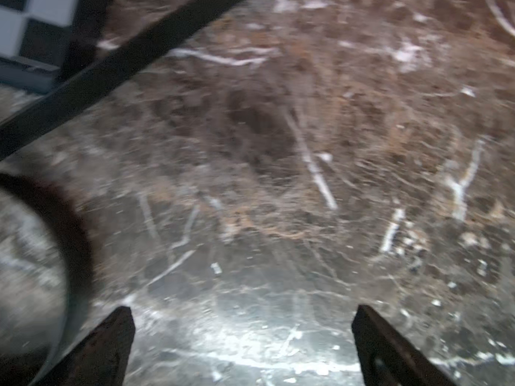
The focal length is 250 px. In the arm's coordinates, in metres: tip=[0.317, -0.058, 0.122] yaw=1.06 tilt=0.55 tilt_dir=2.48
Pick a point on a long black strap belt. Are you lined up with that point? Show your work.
Long black strap belt: pixel (8, 136)
Where the gripper would land: (230, 255)
Gap right in the image ~ -0.157 m
Gap up in the image ~ 0.084 m
Image right, in the arm's axes = (cos(yaw), sin(yaw)) = (cos(1.06), sin(1.06)) = (0.489, 0.872)
Image up, in the arm's axes = (-sin(yaw), cos(yaw)) = (-0.872, 0.489)
Move = gap right * image right + gap up * image up = -0.157 * (0.489, 0.872) + 0.084 * (-0.872, 0.489) = (-0.150, -0.096) m
New position = tip + move = (0.317, -0.058) + (-0.150, -0.096) = (0.167, -0.154) m
Length of the move = sqrt((-0.150)**2 + (-0.096)**2) = 0.178 m
Lined up (within 0.02 m)? 0.178 >= 0.02, so no
